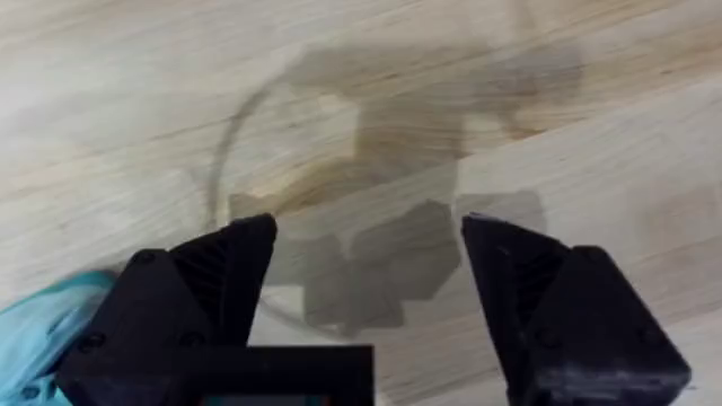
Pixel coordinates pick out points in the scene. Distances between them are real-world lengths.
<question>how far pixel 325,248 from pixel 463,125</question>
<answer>~10.7 cm</answer>
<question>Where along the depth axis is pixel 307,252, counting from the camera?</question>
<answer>~24.4 cm</answer>
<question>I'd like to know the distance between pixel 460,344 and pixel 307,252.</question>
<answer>~10.9 cm</answer>
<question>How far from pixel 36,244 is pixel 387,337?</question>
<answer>~21.4 cm</answer>
